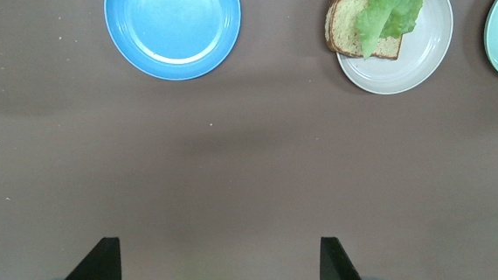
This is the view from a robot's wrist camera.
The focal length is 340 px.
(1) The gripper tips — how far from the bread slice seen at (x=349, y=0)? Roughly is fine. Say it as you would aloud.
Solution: Forty-three centimetres.
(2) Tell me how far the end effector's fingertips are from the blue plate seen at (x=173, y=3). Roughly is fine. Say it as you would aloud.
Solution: Forty-three centimetres.
